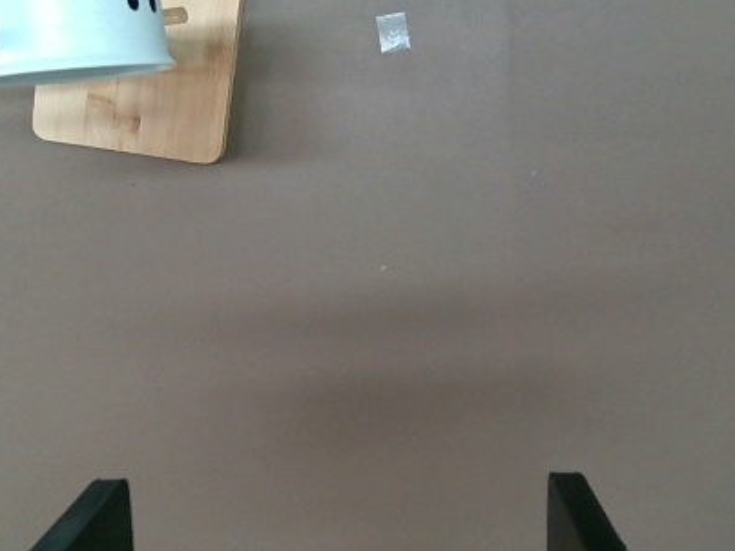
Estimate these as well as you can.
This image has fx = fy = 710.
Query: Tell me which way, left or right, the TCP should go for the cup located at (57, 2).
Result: left
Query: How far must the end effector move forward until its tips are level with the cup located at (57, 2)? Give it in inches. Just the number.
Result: 5.8
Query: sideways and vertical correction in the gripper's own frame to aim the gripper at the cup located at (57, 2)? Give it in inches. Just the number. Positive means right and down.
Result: [-5.2, -5.7]
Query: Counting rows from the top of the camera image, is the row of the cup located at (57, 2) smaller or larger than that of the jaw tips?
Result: smaller
